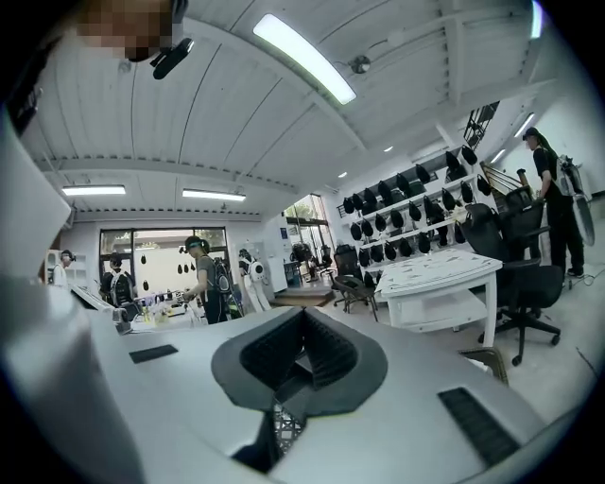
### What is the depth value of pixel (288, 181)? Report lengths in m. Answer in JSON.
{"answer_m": 3.32}

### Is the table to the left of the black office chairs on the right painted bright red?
No, that table is white.

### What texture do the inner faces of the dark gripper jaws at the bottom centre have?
Ridged

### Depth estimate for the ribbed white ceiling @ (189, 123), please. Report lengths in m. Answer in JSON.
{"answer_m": 1.21}

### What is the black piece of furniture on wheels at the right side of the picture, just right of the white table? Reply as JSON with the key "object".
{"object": "office chair"}

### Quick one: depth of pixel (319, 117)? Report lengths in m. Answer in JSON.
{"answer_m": 1.73}

